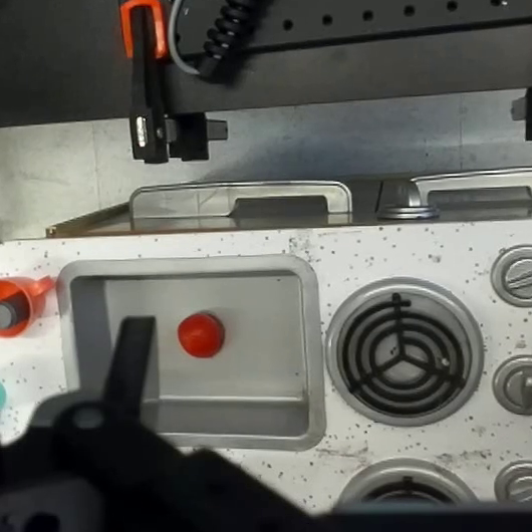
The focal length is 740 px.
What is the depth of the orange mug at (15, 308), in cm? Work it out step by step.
Actual span ≈ 5.4 cm
Endpoints: (15, 277), (16, 335)
Apparent span = √((16 - 15)² + (335 - 277)²) = 58 px
Distance = focal length · actual span / apparent span = 740 · 5.4 / 58 = 68.9 cm
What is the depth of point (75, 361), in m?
0.724
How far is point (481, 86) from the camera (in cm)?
47.5
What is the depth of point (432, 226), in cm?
62.8
